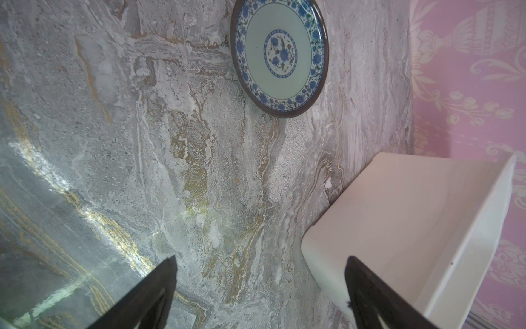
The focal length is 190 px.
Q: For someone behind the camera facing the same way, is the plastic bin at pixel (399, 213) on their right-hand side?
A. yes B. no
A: A. yes
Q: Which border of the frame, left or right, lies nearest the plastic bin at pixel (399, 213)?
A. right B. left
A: A. right
